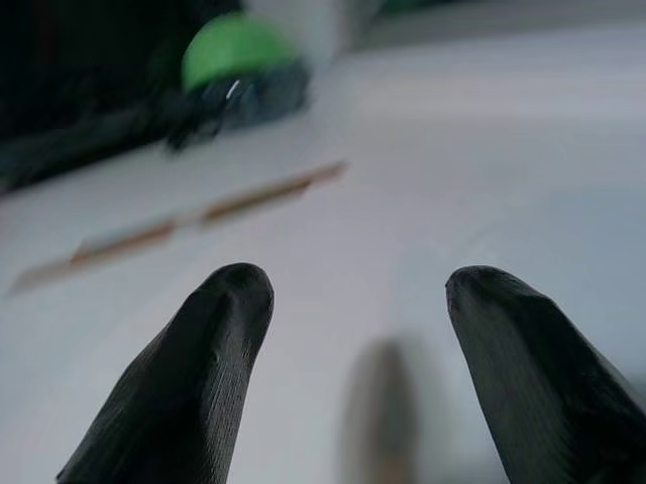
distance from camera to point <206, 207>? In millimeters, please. 355 mm
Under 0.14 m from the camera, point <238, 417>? Yes
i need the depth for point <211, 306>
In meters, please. 0.075 m
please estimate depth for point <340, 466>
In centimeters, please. 12.4 cm
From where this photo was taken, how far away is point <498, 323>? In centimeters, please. 7.7 cm
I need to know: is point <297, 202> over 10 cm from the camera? Yes
